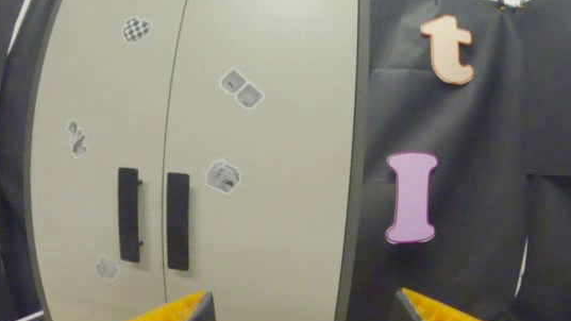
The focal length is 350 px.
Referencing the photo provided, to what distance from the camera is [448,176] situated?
933 millimetres

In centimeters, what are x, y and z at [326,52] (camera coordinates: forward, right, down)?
(43.5, 5.3, -16.0)

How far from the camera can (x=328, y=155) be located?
0.432 meters

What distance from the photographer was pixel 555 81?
0.784m

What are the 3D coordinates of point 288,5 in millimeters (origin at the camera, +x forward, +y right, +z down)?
(440, 4, -242)

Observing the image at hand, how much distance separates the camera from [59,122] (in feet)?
1.483

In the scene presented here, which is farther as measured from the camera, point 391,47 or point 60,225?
point 391,47

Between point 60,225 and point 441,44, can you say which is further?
point 441,44

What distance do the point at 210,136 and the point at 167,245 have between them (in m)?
0.173

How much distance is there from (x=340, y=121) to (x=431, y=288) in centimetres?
77.6

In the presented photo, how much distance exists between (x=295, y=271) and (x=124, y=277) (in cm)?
24.9

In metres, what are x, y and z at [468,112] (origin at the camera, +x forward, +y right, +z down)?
(0.928, 0.536, -0.173)

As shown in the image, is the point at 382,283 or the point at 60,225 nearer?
the point at 60,225

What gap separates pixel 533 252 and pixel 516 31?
0.835 m

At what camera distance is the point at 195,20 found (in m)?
0.447

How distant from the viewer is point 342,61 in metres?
0.433

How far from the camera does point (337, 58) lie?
17.08 inches

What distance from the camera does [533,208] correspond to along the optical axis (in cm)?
88.4

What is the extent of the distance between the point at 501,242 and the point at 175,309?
1.074 metres

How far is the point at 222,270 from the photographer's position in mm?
439

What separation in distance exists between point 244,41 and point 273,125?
13.7 centimetres
